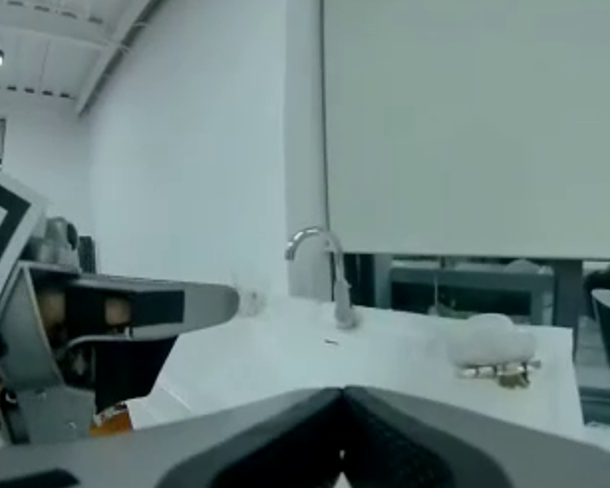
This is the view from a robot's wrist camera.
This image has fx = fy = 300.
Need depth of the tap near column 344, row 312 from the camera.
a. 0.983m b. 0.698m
b.
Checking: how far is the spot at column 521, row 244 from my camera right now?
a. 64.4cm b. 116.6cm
a.
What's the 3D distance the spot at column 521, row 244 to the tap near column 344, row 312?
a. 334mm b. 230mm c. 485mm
c.
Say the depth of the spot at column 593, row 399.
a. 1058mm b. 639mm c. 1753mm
b.
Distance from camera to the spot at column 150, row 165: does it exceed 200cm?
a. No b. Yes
a.
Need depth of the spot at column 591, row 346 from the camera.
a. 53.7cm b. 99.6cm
b.
